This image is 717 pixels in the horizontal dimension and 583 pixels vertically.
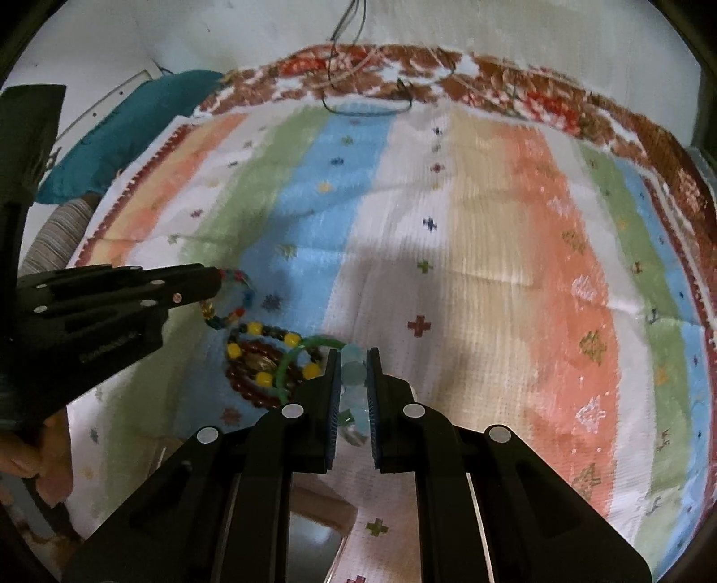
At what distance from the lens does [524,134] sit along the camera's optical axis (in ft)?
1.274

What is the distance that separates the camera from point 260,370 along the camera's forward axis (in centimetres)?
21.6

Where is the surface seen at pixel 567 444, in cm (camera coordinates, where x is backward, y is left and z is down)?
(-16.0, -18.3, 13.2)

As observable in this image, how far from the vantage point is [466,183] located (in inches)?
12.45

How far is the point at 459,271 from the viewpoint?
0.822ft

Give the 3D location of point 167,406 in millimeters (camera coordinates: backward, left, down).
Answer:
(-205, 184, 110)

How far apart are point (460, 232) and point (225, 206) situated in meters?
0.306

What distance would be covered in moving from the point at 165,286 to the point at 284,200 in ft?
0.838

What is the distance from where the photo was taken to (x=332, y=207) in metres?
0.311

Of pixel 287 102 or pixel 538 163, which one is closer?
pixel 538 163

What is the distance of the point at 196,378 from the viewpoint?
8.76 inches

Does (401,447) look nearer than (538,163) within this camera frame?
Yes

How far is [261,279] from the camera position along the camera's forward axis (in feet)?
0.899

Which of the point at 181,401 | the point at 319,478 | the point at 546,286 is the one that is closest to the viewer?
the point at 319,478

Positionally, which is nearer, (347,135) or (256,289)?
(256,289)

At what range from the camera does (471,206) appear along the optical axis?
295mm

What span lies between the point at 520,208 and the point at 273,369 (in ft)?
1.084

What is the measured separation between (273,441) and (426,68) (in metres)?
0.782

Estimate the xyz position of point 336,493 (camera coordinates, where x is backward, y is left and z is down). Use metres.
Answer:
(-0.170, 0.016, 0.153)

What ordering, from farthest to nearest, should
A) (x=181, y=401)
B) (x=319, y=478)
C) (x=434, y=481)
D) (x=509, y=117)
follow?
(x=509, y=117)
(x=181, y=401)
(x=319, y=478)
(x=434, y=481)

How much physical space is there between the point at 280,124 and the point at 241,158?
121 mm

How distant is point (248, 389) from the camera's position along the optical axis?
0.215m

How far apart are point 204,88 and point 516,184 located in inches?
35.60
